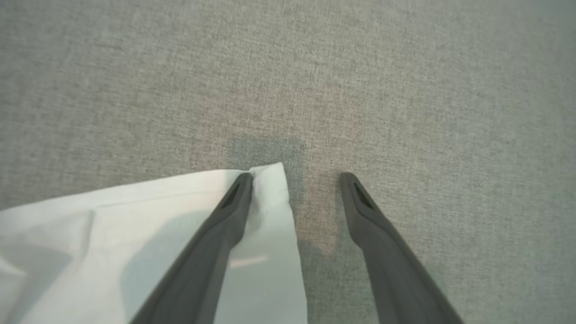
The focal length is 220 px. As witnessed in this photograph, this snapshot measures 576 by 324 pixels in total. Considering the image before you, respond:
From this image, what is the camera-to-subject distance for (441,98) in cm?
12.1

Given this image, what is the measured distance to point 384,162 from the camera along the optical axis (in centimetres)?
11.1

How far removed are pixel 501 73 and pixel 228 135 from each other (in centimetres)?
16.8

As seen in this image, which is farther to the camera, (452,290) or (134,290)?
(452,290)

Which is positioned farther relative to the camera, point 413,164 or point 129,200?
point 413,164

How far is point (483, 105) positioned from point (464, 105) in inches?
0.60

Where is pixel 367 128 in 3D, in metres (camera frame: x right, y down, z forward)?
(0.039, -0.016, 0.110)

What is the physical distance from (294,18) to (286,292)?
5.10 inches

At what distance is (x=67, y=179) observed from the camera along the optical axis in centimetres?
8.5

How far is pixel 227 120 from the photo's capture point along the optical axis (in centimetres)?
9.7

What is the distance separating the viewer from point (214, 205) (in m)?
0.095

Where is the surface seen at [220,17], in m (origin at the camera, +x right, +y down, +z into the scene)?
(-0.031, -0.066, 0.101)

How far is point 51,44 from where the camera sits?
0.085m

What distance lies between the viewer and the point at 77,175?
85mm

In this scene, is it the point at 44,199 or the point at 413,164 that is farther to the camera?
the point at 413,164

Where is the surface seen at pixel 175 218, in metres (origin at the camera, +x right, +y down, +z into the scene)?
(-0.046, 0.024, 0.091)

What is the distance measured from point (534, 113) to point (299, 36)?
0.523 ft

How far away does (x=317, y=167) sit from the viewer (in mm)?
104

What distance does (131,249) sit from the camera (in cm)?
8.8

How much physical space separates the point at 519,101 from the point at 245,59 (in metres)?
0.168

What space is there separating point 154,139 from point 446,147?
0.143 m
